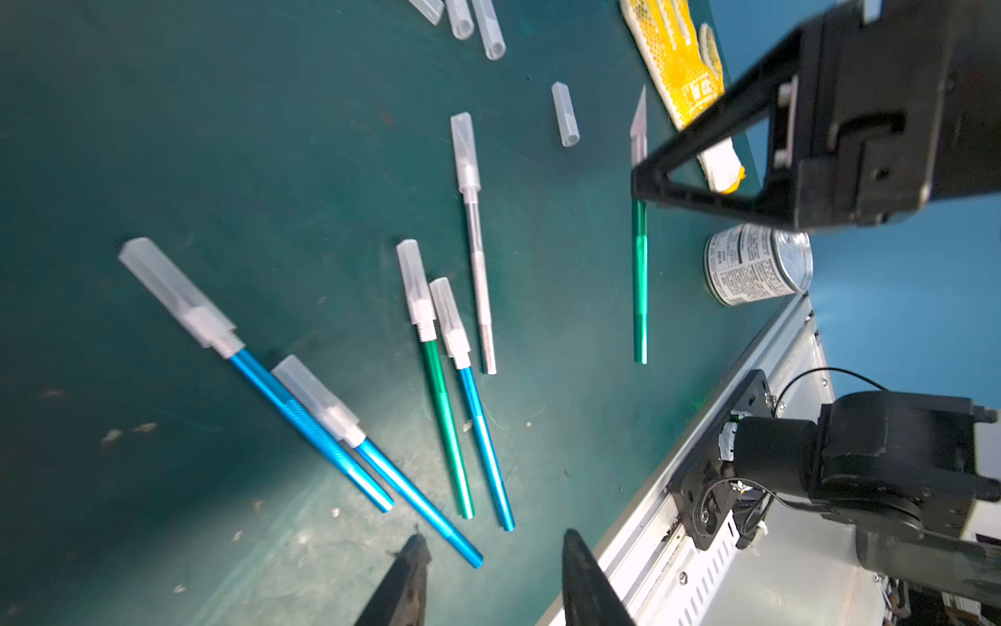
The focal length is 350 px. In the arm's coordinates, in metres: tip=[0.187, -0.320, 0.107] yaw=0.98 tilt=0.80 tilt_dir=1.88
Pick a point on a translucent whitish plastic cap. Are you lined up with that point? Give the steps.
Translucent whitish plastic cap: pixel (310, 392)
Going straight down, the gripper lands at: (395, 464)
Offset right in the picture ~ -0.038 m
Offset up in the picture ~ 0.032 m
Picture right, in the arm's axes = (cos(yaw), sin(yaw)) = (cos(0.98), sin(0.98)) = (0.557, 0.830)
Picture up, in the arm's axes = (-sin(yaw), cos(yaw)) = (-0.830, 0.557)
Move = offset right * picture right + offset up * picture up = -0.038 * (0.557, 0.830) + 0.032 * (-0.830, 0.557) = (-0.048, -0.014) m
Target = tip + move = (0.187, -0.320) + (-0.048, -0.014) = (0.139, -0.334) m
Distance to move = sqrt((-0.048)**2 + (-0.014)**2) = 0.050 m
Lined up (within 0.02 m)? 0.050 >= 0.02, so no
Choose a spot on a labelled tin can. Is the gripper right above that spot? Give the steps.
Labelled tin can: pixel (759, 259)
Going straight down, the gripper lands at: (395, 464)
Offset right in the picture ~ 0.304 m
Offset up in the picture ~ 0.136 m
Picture right, in the arm's axes = (cos(yaw), sin(yaw)) = (cos(0.98), sin(0.98)) = (0.557, 0.830)
Picture up, in the arm's axes = (-sin(yaw), cos(yaw)) = (-0.830, 0.557)
Move = offset right * picture right + offset up * picture up = 0.304 * (0.557, 0.830) + 0.136 * (-0.830, 0.557) = (0.056, 0.328) m
Target = tip + move = (0.187, -0.320) + (0.056, 0.328) = (0.243, 0.008) m
Distance to move = sqrt(0.056**2 + 0.328**2) = 0.333 m
Lined up (within 0.02 m)? 0.333 >= 0.02, so no
